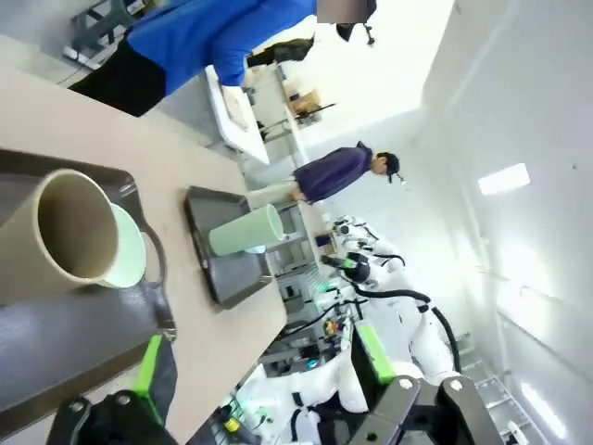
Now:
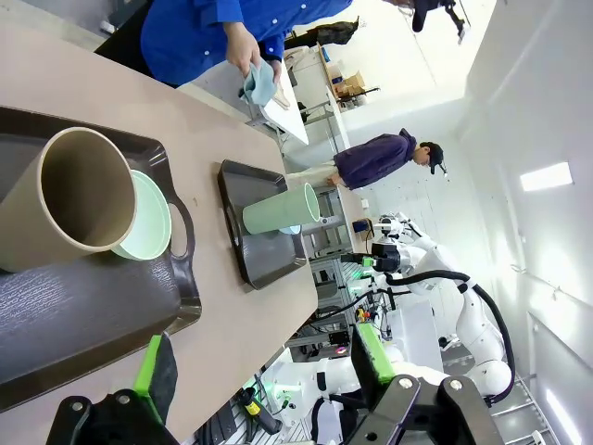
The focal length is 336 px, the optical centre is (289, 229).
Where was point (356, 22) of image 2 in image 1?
[311, 39]
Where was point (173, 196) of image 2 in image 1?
[144, 224]
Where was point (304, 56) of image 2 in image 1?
[261, 74]
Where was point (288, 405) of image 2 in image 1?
[266, 420]
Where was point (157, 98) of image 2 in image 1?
[123, 129]
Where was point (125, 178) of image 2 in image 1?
[108, 214]
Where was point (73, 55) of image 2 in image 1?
[45, 90]
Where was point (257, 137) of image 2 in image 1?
[219, 161]
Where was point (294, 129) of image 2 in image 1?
[254, 150]
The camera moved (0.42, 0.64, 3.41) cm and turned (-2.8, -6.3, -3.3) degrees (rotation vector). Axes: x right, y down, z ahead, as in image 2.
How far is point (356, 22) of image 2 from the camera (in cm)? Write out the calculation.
Same point in image 1: (311, 39)
Lens distortion: too large to triangulate
Depth ~ 419.9 cm
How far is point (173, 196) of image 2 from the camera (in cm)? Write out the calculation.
Same point in image 1: (144, 224)
Lens distortion: too large to triangulate
Depth ~ 50.2 cm
